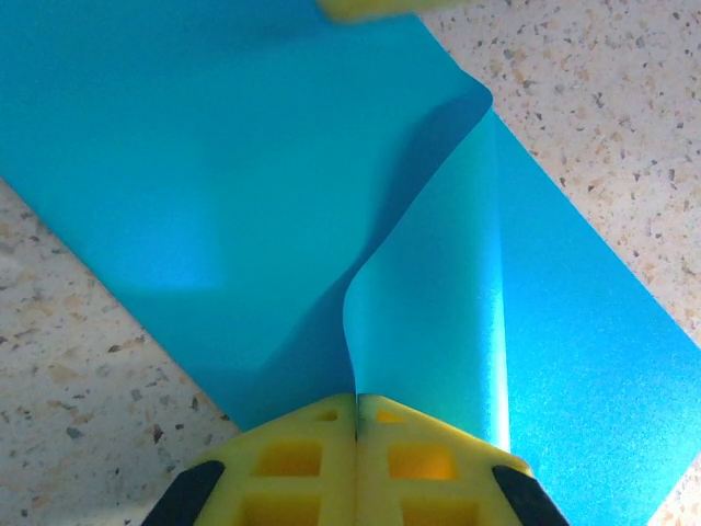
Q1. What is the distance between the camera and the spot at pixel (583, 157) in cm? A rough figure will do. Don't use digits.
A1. twelve centimetres

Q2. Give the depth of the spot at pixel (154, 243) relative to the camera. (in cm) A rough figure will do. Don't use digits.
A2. nine centimetres

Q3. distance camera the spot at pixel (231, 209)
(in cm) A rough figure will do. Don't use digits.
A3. nine centimetres

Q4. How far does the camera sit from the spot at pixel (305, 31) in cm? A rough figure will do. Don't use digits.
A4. ten centimetres

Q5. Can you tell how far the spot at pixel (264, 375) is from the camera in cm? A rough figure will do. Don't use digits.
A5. nine centimetres

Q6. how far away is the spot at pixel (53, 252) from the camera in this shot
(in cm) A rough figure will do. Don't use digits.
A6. nine centimetres

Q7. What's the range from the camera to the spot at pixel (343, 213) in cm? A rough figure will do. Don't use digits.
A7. ten centimetres

